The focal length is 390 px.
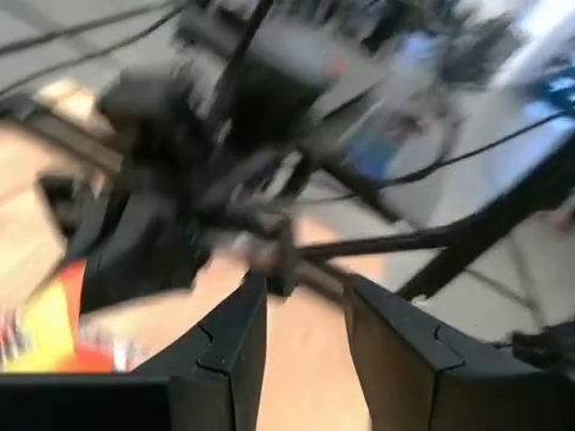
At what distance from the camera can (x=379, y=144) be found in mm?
1001

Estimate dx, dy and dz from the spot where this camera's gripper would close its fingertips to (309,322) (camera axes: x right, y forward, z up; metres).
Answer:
(0.031, 0.517, -0.153)

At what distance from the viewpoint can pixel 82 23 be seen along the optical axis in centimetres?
267.1

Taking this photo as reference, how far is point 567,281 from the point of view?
3181 millimetres

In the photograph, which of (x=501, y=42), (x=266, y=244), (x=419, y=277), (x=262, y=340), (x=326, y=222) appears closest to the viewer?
(x=262, y=340)

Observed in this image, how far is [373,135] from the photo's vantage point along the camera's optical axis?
1.020 m

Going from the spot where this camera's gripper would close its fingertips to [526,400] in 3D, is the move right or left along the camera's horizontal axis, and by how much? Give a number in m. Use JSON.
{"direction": "right", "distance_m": 0.021}

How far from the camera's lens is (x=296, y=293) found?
2.150 feet

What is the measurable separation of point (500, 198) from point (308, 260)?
0.944ft

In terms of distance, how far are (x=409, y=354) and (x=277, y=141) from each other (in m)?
0.215

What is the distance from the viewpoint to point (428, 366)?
61 millimetres

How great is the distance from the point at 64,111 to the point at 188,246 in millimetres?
629

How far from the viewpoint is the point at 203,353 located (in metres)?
0.062

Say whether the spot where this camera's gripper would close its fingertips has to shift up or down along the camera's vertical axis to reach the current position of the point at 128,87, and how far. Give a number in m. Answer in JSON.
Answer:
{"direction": "up", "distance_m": 0.094}

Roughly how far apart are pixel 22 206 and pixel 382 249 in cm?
52.4

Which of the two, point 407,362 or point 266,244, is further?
point 266,244

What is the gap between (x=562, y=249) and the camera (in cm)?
362.1

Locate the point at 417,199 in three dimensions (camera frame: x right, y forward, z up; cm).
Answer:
(30.1, 91.9, 3.7)

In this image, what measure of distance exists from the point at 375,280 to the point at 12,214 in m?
0.620

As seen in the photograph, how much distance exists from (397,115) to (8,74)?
2.008 m

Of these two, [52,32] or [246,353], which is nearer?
[246,353]

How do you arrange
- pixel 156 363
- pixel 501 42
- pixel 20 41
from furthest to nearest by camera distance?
1. pixel 501 42
2. pixel 20 41
3. pixel 156 363

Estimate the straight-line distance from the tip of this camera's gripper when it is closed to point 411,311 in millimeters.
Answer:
36

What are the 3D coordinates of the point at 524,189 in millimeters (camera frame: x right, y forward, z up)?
(289, 488, 31)

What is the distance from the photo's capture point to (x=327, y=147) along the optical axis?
864 mm

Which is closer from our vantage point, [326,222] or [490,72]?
[326,222]

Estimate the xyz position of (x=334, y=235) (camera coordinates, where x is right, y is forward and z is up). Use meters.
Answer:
(0.097, 0.815, -0.041)
